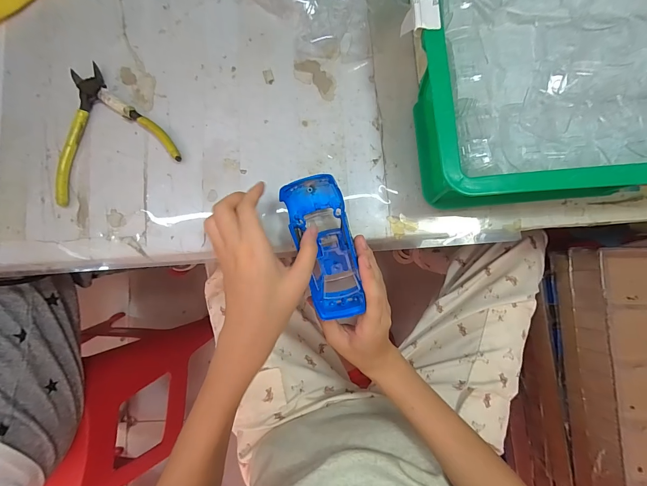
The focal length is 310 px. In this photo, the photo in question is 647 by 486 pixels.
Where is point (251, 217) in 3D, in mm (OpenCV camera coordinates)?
(-60, -21, 259)

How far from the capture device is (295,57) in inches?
13.20

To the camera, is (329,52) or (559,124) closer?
(559,124)

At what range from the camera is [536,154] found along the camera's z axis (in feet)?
0.94

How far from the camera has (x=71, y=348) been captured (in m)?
0.52

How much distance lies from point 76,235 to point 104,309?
2.835ft

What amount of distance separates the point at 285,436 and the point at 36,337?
0.41 meters

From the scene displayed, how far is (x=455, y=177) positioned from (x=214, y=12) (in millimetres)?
328

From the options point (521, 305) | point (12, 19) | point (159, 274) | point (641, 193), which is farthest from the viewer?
point (159, 274)

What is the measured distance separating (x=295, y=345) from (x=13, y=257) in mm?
372

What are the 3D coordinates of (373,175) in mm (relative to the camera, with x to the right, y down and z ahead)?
(51, -69, 317)

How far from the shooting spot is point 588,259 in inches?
17.67

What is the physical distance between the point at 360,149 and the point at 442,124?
0.10 metres

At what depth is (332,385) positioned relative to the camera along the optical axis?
506 mm

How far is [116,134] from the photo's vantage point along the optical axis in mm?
333

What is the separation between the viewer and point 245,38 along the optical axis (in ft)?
1.12

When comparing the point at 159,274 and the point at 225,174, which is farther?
the point at 159,274

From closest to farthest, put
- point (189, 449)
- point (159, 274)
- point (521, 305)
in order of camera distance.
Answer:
1. point (189, 449)
2. point (521, 305)
3. point (159, 274)

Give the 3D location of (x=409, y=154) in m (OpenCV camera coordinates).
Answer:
(0.088, -0.091, 0.317)

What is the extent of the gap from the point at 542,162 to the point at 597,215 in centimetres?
8.4

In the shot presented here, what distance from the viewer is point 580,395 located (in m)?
0.46

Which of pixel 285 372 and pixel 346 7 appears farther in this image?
pixel 285 372

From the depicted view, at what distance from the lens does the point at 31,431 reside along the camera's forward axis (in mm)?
450
